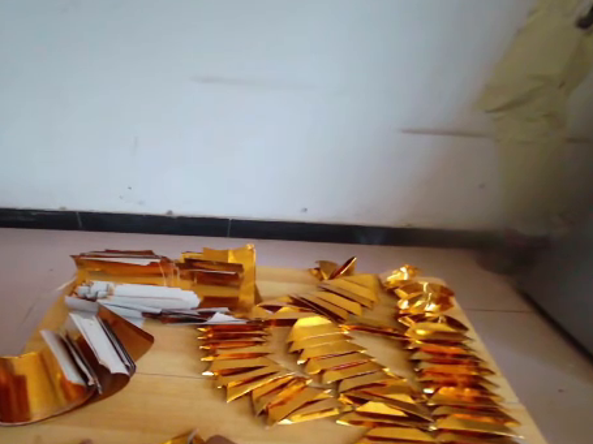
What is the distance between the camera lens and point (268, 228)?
1777mm

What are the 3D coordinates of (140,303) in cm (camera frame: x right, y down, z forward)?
(-19.3, 12.9, 47.1)

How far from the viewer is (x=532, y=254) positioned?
1711 mm

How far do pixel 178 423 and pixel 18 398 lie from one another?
165mm

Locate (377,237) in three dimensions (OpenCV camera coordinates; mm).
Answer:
(348, 102, 1990)

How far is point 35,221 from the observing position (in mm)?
1561

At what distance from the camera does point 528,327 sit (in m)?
1.47

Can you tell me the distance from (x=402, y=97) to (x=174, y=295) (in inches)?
52.61

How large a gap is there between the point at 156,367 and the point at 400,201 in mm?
1464

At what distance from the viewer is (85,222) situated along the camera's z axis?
164.4 centimetres

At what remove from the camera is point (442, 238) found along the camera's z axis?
1949 mm

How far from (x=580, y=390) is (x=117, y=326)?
135.3cm

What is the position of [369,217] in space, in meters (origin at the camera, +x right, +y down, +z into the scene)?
(0.271, -0.011, 1.761)

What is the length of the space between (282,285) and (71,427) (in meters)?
0.39

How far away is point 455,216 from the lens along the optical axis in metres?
1.84

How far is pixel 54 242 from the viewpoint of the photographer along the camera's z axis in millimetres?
1803

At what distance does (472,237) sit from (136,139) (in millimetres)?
1436

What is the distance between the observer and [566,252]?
157.2 centimetres
